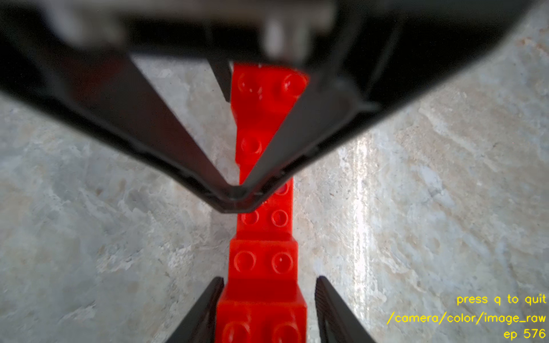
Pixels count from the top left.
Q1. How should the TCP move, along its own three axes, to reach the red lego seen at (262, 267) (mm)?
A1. 3 left, 21 up and 8 back

